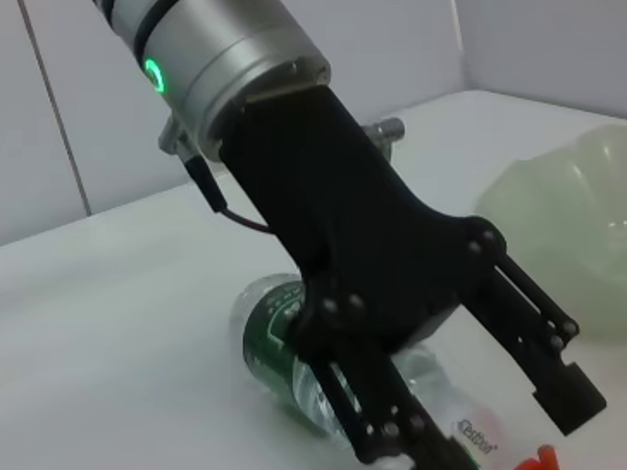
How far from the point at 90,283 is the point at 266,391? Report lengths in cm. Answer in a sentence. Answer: The straight-line distance between the point at 266,391 and the point at 90,283 is 26.3 cm.
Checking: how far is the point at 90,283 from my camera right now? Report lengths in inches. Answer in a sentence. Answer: The camera is separated from the point at 90,283 by 30.8 in.
